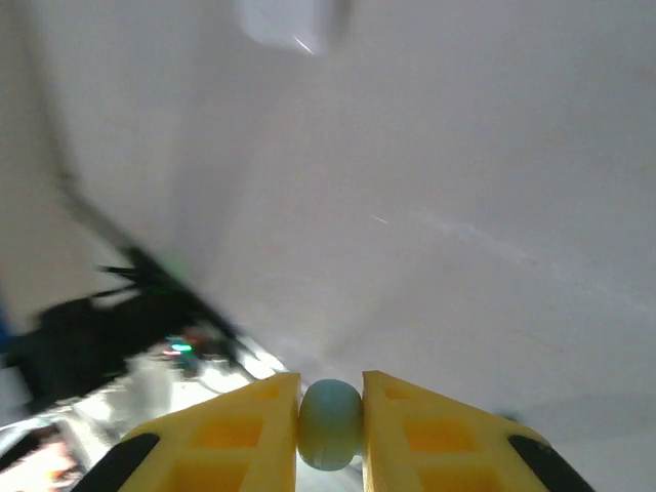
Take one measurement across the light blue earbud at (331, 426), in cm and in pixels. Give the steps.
Actual span ≈ 1.8 cm
Edge pixels: (331, 379), (331, 470)
Span in pixels = 470 - 379 = 91 px
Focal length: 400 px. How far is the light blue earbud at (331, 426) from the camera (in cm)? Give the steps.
Distance = focal length * actual span / span in pixels = 400 * 1.8 / 91 = 7.9 cm
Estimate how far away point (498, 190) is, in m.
0.17
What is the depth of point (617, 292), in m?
0.15
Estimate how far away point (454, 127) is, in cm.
16.9
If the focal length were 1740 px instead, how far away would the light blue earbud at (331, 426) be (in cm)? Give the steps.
Distance = focal length * actual span / span in pixels = 1740 * 1.8 / 91 = 34.4 cm
